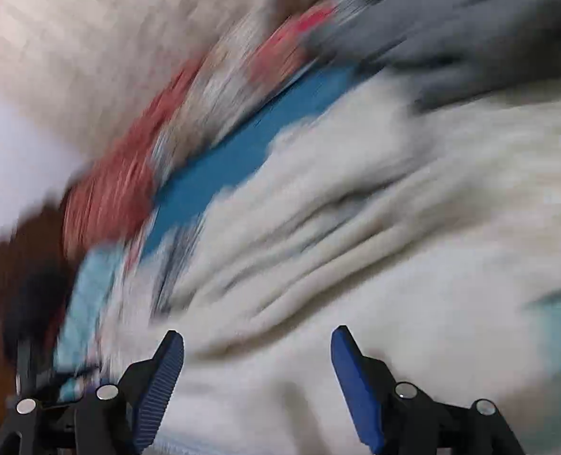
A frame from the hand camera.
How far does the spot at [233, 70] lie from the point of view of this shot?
66.0 cm
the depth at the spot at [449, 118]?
21.9 cm
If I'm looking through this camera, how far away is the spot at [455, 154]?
19.7 cm
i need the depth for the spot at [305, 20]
53.7 cm
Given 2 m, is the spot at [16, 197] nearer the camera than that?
Yes
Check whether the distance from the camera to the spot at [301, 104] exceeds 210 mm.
Yes
